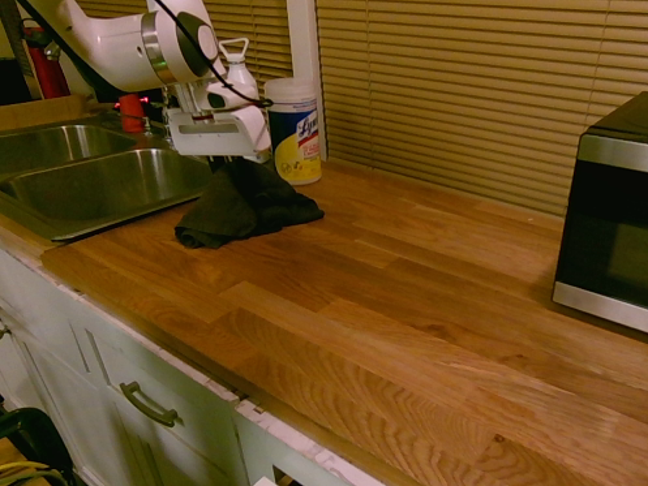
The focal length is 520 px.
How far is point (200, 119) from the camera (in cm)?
83.7
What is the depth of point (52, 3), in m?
0.560
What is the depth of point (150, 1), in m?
0.750
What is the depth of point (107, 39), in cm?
68.7
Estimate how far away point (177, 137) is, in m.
0.905
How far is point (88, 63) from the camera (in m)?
0.683
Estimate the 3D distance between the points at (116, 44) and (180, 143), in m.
0.234
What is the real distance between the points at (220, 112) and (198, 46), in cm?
11.7
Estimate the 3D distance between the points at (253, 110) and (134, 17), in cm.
19.7
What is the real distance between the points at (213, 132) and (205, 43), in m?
0.158
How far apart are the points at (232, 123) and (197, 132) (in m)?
0.089
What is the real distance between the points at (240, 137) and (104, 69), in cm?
20.3
